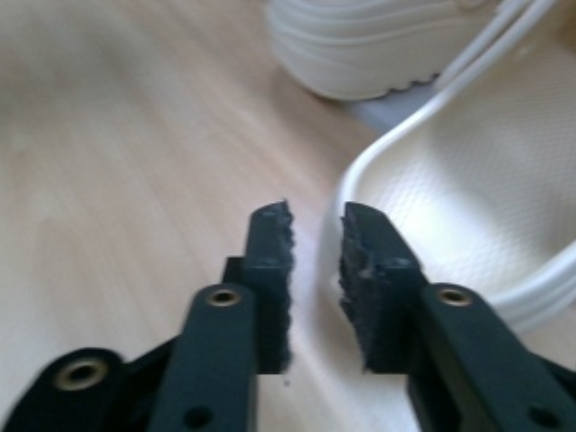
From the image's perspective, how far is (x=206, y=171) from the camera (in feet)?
0.719

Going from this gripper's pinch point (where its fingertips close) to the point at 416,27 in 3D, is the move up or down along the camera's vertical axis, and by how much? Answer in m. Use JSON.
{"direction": "up", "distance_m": 0.100}

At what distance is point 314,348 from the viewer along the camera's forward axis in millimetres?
165

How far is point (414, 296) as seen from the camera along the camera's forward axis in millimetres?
74

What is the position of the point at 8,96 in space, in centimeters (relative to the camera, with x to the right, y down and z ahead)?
(-19.1, -8.2, 26.3)

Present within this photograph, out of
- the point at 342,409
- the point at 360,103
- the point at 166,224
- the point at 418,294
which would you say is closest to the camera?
the point at 418,294

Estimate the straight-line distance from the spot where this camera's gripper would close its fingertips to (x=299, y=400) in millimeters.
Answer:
79

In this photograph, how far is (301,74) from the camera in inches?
8.82

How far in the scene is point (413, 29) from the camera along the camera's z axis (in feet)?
0.636

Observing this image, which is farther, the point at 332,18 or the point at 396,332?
the point at 332,18

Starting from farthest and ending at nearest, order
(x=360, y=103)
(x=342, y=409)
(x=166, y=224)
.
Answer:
(x=360, y=103) → (x=166, y=224) → (x=342, y=409)

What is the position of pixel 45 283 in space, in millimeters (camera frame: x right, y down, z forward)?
(-118, 33, 187)

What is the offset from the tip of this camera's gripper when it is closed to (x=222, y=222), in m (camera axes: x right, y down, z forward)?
(-0.041, -0.003, 0.089)

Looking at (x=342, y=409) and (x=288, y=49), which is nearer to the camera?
(x=342, y=409)

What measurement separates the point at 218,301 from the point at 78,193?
0.588 ft

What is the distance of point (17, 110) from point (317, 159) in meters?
0.202

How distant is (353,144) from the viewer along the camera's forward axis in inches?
8.86

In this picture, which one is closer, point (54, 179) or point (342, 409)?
point (342, 409)

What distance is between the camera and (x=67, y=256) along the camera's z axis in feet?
0.638

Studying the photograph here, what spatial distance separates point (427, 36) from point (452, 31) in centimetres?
1.5

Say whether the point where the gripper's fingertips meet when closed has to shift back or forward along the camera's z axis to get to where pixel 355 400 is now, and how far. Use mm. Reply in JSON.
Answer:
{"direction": "forward", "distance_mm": 41}

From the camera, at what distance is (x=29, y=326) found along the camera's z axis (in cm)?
17.6

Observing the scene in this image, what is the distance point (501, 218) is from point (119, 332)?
0.174 meters

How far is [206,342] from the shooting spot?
0.061 m

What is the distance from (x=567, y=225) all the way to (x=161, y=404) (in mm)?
175

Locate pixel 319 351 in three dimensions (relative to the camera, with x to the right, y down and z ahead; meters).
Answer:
(0.013, 0.057, 0.165)

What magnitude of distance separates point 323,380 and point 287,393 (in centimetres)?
1.5
